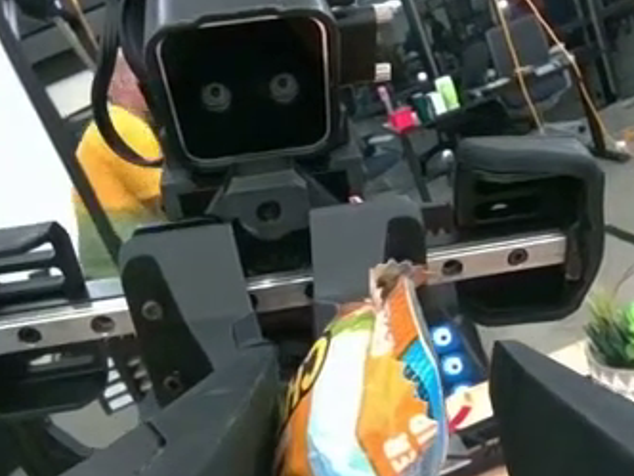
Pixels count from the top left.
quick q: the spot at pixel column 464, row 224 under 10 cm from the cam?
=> No.
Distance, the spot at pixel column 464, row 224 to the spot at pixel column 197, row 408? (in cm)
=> Approximately 12.0 cm.
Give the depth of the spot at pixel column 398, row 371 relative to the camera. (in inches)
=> I'd estimate 3.0 in.
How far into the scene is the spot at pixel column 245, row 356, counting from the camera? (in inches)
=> Approximately 3.8 in.
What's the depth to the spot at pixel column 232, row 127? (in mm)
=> Approximately 171 mm.
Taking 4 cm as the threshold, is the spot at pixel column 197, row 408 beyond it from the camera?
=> Yes.
